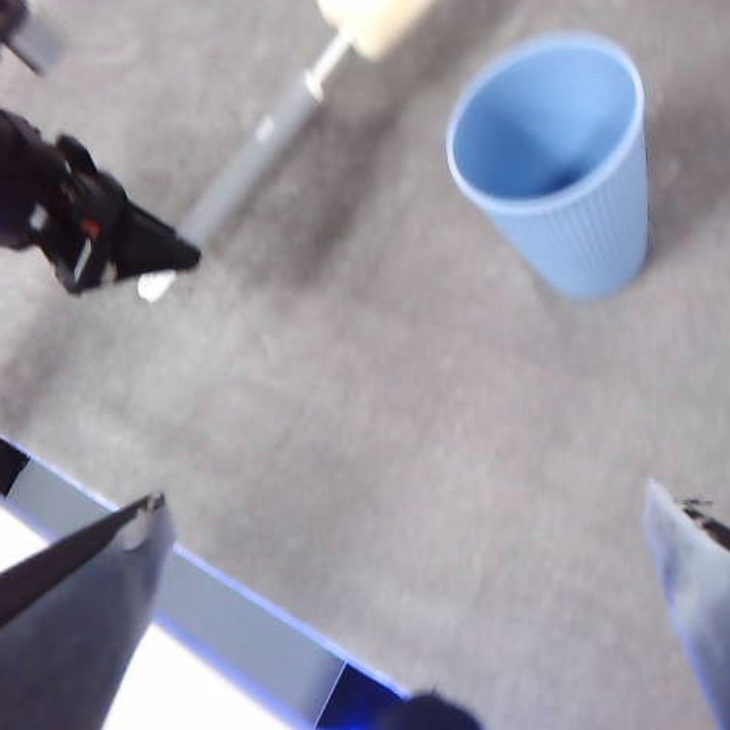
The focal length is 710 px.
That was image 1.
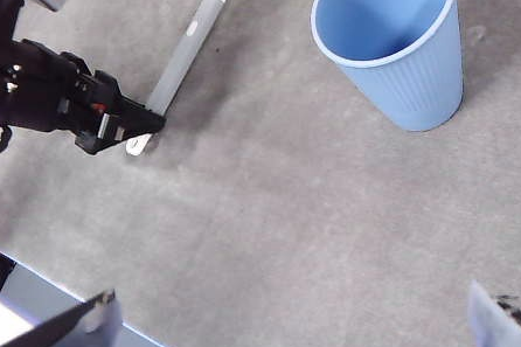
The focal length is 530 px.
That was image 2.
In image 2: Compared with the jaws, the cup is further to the right in the image.
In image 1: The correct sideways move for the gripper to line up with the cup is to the right.
